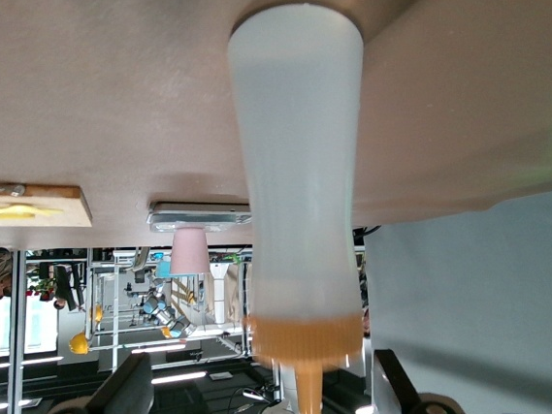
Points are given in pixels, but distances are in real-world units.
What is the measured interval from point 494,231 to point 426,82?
56.50 inches

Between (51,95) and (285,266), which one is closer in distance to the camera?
(285,266)

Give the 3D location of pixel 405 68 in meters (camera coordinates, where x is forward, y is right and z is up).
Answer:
(0.230, 0.080, 0.085)

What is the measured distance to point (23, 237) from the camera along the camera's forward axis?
1.082 metres

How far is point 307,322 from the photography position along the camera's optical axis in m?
0.156

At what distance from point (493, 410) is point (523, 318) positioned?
417 mm

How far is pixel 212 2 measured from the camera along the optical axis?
171 millimetres

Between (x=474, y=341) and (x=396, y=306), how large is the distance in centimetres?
50.3

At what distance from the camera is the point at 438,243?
1.721 meters

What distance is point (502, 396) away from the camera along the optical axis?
1403 mm

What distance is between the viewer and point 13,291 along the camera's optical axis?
158.7cm

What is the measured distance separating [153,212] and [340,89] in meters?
0.521

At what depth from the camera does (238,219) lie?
2.331 feet

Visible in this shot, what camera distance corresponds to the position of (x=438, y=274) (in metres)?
1.719

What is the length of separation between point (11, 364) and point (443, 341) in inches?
73.03

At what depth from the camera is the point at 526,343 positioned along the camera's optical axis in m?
1.321

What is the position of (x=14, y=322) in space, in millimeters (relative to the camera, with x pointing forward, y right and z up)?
(1569, -1087, -480)

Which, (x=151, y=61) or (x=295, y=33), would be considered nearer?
(x=295, y=33)

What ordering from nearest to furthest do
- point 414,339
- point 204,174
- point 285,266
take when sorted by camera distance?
point 285,266 < point 204,174 < point 414,339

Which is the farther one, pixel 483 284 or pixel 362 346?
pixel 483 284

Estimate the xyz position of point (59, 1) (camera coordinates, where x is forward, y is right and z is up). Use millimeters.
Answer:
(167, -94, 89)

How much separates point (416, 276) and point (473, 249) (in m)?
0.381

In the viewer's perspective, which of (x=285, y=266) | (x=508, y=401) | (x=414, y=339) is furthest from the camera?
(x=414, y=339)
